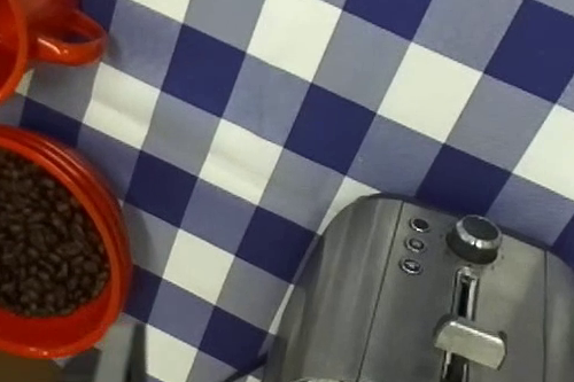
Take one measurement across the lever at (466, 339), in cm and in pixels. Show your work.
Physical size ≈ 3.0 cm
Endpoints: (439, 329), (506, 354)
Apparent size = √((506 - 439)² + (354 - 329)²) = 72 px
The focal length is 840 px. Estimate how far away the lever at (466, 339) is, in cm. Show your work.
Depth = focal length × physical size / apparent size = 840 × 3.0 / 72 = 35.0 cm
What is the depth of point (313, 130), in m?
0.486
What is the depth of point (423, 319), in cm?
39.9
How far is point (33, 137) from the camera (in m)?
0.484
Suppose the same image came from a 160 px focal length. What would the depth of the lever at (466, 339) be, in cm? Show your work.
Depth = focal length × physical size / apparent size = 160 × 3.0 / 72 = 6.7 cm
